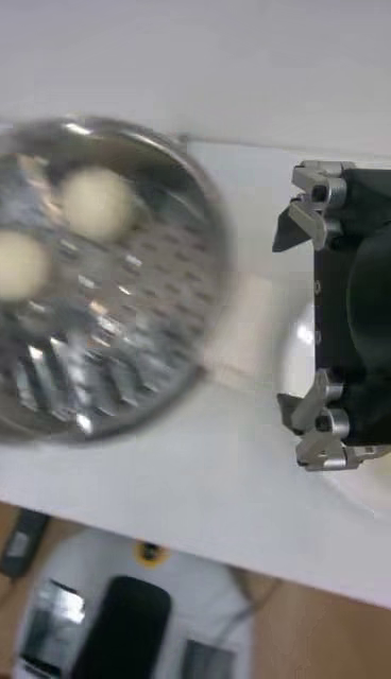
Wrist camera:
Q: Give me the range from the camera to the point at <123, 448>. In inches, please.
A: ~17.9 inches
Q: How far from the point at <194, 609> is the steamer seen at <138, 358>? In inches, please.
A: ~33.0 inches
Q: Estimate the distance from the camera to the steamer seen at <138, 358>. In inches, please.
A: ~12.8 inches
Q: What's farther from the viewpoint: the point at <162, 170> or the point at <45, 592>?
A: The point at <45, 592>
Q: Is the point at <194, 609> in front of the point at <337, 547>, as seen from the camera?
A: No
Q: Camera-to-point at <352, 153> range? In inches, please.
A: ~20.8 inches
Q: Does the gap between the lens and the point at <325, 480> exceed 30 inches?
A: No
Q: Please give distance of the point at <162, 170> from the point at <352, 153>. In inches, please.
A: ~13.6 inches
